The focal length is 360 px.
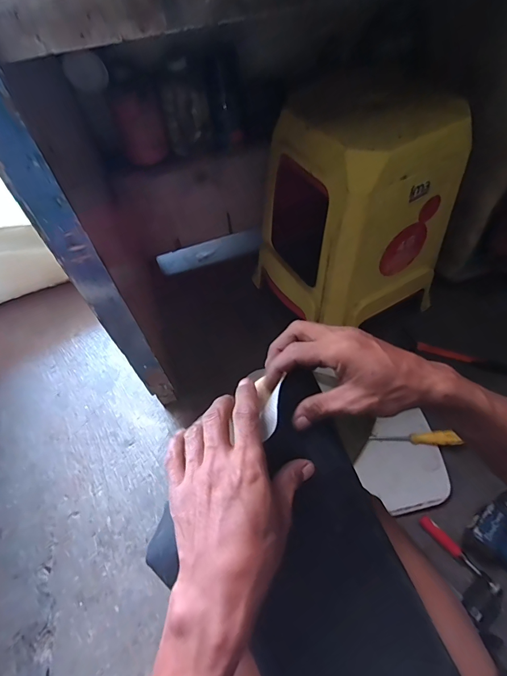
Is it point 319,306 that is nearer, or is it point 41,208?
point 41,208

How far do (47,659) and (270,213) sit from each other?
931 millimetres

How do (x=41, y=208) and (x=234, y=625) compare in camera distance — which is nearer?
(x=234, y=625)

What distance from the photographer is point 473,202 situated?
74.2cm

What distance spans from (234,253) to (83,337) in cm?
49.0

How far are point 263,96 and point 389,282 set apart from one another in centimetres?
44.4

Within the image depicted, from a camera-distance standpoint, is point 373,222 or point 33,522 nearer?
point 373,222

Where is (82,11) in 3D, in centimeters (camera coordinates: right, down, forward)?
(-15.6, -29.9, 33.0)

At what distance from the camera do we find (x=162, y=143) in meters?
0.756

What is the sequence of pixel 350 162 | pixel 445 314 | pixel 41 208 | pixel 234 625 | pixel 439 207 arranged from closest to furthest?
pixel 234 625 < pixel 41 208 < pixel 350 162 < pixel 439 207 < pixel 445 314

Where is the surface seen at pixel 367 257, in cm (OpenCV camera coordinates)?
(21.5, -15.3, 68.0)

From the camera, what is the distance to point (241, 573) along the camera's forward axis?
0.239 m

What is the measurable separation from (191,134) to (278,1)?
397 millimetres

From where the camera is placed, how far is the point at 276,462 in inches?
13.65

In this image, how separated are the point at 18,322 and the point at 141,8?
89.8 cm

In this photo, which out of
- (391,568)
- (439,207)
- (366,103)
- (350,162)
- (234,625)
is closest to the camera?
(234,625)

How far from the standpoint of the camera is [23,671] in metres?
0.602

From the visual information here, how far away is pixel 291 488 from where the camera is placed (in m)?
0.308

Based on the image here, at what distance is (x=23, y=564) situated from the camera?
682mm

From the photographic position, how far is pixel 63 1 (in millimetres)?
322

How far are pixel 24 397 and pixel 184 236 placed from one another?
58.8 cm

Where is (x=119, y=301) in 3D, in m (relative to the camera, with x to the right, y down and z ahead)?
(-0.208, -0.057, 0.560)

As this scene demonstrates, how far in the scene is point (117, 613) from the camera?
639 millimetres
